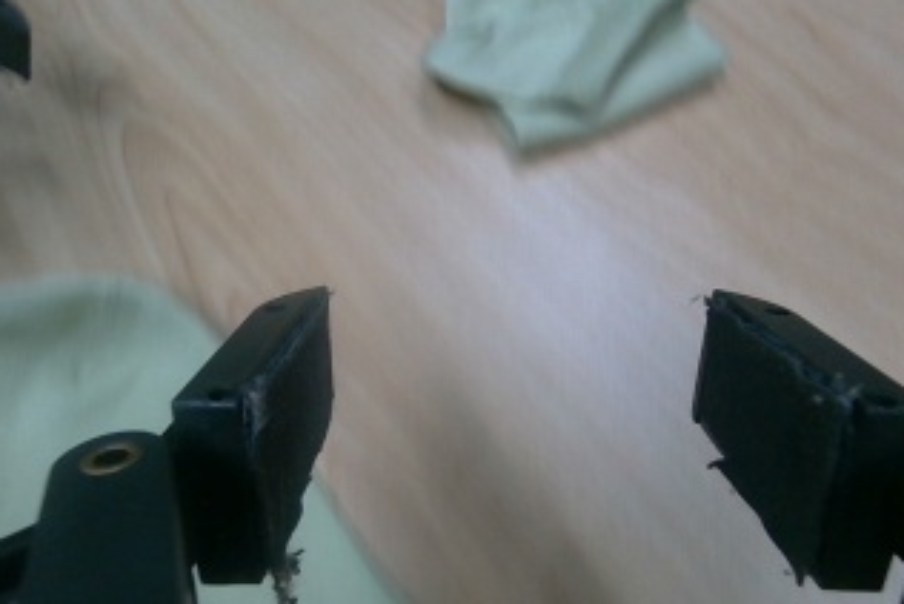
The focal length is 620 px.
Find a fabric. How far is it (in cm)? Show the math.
Location: (573, 44)
Edge pixels: (427, 57), (722, 57)
Apparent size = 722 - 427 = 295 px
Real size ≈ 10.1 cm
Depth = focal length × real size / apparent size = 620 × 10.1 / 295 = 21.2 cm
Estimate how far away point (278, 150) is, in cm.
21.4
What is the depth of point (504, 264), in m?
0.187
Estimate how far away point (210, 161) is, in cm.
21.3
